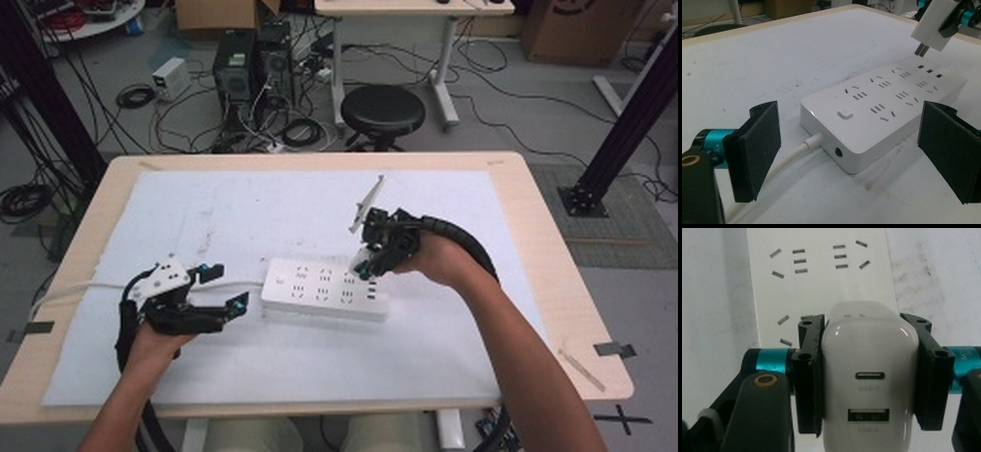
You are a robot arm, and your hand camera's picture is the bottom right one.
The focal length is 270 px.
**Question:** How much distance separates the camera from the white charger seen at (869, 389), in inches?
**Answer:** 3.8 in.

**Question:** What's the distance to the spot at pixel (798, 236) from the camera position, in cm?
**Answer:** 16.8 cm.

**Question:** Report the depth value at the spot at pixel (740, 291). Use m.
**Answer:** 0.193 m.

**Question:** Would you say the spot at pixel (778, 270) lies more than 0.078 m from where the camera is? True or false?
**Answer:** True.

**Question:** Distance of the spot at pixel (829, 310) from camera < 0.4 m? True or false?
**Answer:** True.

